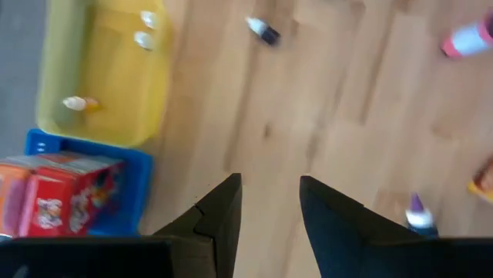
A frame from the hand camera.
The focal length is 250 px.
Query: Would the gripper have to move left or right to meet the blue tray at x=46, y=147?
1) right
2) left
Result: 2) left
Query: How far forward along the tool axis does the blue tray at x=46, y=147 sit relative to the gripper's fingertips?
1) 14.8 inches
2) 7.9 inches
Result: 2) 7.9 inches
